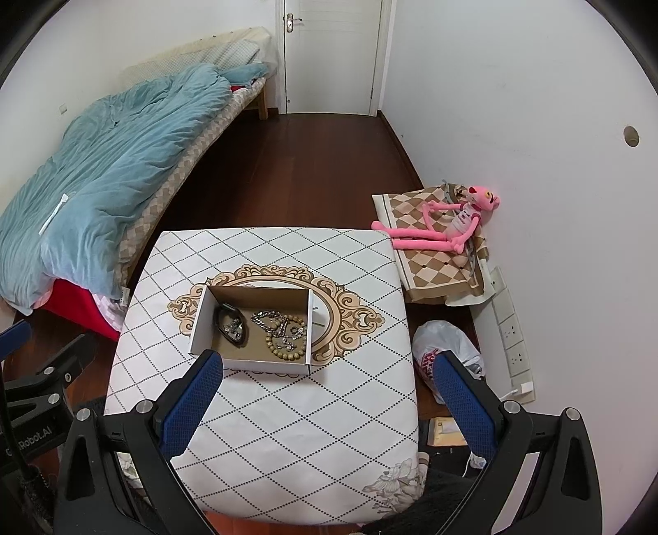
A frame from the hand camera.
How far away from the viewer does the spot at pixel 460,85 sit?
27.7 inches
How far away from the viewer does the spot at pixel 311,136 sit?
67.3 inches
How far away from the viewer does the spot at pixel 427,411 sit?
27.8 inches
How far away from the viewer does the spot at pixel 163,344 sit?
15.2 inches
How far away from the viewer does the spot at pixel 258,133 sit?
68.4 inches
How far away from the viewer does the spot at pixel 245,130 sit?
70.2 inches
